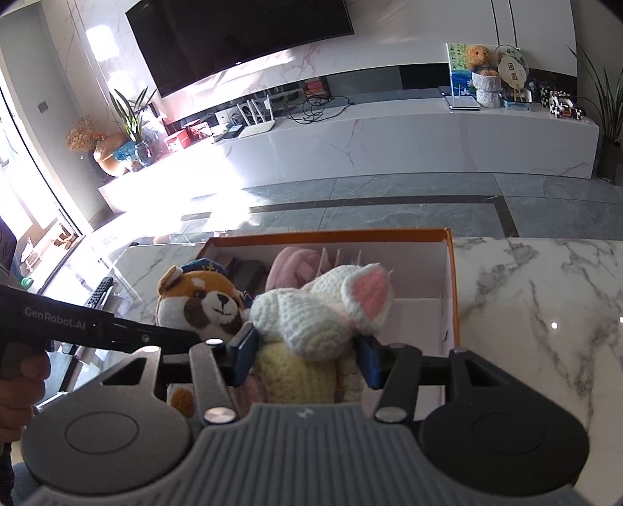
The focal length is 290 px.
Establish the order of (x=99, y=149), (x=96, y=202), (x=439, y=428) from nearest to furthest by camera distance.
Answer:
(x=439, y=428), (x=99, y=149), (x=96, y=202)

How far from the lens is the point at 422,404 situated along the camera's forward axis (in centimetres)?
25.0

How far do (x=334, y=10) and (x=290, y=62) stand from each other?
1.337 ft

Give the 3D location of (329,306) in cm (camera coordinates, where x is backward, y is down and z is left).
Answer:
(-12.0, 1.8, -1.0)

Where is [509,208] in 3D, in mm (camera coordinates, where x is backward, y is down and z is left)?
(-965, -215, -828)

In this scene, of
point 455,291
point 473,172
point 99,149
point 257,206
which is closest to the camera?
point 455,291

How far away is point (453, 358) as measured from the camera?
0.261ft

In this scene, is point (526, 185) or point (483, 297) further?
point (526, 185)

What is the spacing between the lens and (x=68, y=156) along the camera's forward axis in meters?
1.750

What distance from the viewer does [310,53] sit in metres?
1.213

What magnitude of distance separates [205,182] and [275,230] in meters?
0.739

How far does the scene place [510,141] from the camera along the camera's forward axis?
1008 mm

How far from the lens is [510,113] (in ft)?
3.060

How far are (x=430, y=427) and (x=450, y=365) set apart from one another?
34 millimetres

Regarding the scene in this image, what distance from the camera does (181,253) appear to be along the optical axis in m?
0.596

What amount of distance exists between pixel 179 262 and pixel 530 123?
144.6cm

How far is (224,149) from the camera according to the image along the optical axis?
1494 millimetres

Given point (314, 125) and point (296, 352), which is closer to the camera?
point (296, 352)

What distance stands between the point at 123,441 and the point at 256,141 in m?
1.539

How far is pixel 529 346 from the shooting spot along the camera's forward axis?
0.258m

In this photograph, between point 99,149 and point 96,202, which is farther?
point 96,202

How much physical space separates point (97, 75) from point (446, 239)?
257.0 cm

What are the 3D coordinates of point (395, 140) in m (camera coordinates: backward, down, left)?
(-1.213, -0.555, -0.410)
